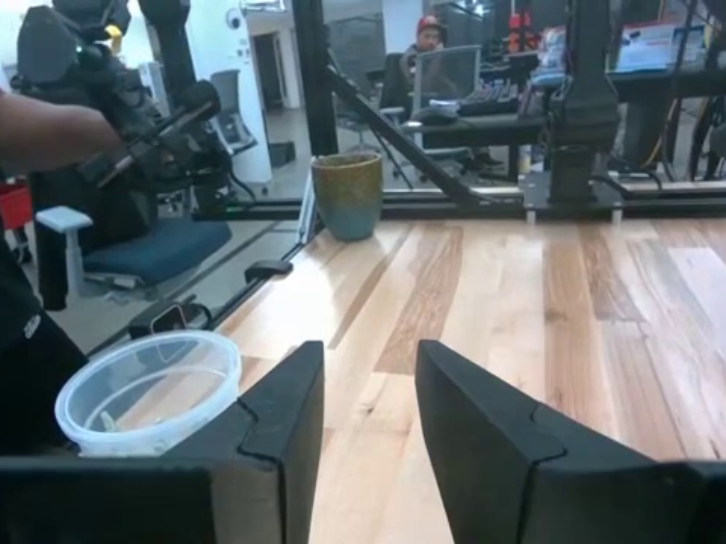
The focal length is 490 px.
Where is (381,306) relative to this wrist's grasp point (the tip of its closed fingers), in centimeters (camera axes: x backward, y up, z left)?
(-41.3, -1.7, -1.7)

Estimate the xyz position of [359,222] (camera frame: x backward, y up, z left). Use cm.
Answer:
(-69.8, 6.9, 0.7)

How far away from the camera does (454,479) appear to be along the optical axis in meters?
0.082

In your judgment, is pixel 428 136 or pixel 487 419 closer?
pixel 487 419

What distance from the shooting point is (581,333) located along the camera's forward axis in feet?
1.461

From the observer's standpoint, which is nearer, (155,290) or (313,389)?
(313,389)

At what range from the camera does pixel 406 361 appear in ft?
1.393

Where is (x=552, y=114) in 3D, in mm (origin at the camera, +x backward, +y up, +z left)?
(-666, 208, -248)

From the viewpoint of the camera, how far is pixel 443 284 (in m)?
0.556

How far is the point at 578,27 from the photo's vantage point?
0.622 meters

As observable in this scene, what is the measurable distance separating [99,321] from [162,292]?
0.853 metres

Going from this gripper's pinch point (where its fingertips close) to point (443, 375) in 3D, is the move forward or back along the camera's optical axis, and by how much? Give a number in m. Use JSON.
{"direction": "back", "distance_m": 0.024}

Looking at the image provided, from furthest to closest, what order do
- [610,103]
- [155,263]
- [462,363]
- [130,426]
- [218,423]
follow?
[155,263]
[610,103]
[130,426]
[462,363]
[218,423]

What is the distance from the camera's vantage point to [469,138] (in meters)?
1.243

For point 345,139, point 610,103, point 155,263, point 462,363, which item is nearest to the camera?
point 462,363

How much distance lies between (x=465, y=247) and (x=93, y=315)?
2.230m

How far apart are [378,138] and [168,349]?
21.77 inches

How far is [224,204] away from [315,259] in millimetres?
326

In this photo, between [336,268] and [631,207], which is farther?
[631,207]

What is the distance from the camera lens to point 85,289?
1703 millimetres

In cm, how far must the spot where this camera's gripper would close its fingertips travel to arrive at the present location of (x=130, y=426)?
26.0

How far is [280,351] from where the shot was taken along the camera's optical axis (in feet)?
1.498

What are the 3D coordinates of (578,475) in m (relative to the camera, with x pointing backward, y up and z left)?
(-0.050, -0.020, -0.021)

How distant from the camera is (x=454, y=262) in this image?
611mm

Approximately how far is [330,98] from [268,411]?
28.85 inches

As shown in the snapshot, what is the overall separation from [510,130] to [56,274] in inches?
61.93

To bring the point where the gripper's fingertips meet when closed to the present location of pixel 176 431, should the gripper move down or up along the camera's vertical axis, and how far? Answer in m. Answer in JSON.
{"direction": "down", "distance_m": 0.065}
